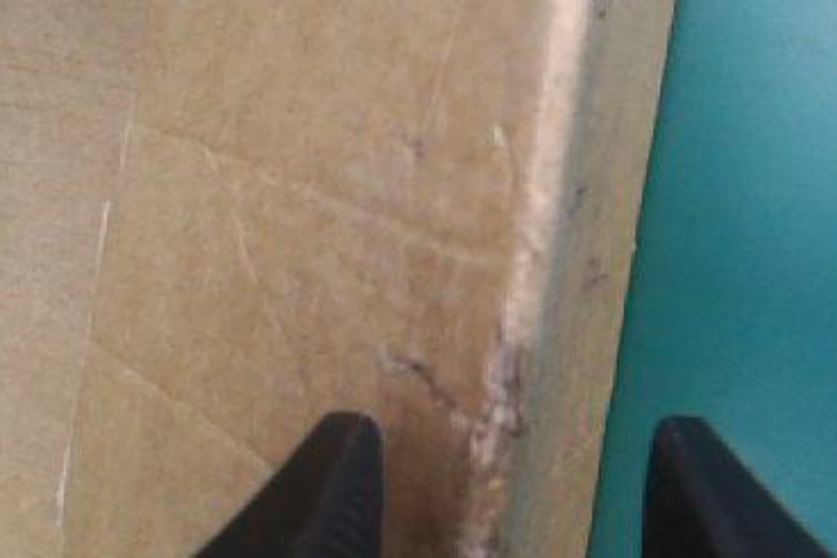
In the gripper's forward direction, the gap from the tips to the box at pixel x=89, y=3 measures 12 cm.
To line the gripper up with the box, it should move 8 cm left and 3 cm up.
